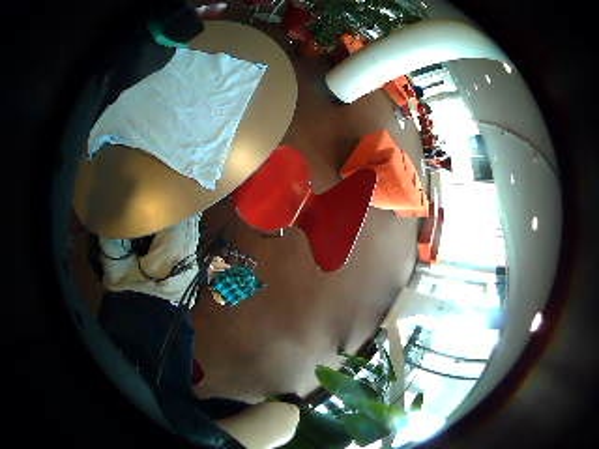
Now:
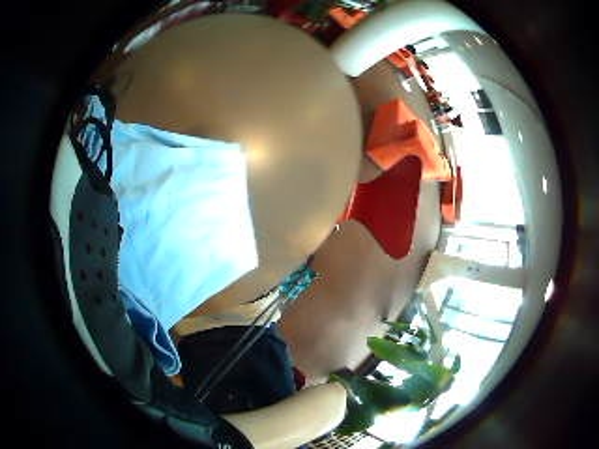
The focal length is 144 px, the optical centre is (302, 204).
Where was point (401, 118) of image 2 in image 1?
[381, 146]
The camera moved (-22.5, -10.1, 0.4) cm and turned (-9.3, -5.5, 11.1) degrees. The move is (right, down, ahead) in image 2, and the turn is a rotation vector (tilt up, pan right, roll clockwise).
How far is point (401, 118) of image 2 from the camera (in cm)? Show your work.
Match in image 1: (381, 146)
Lens distortion: too large to triangulate
Depth by eye ≈ 124.7 cm
